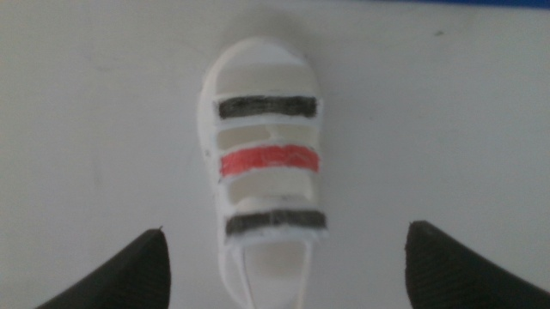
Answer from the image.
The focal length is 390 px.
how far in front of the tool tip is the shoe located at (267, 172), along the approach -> About 0.036 m.
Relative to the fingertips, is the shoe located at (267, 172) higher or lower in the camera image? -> Higher.
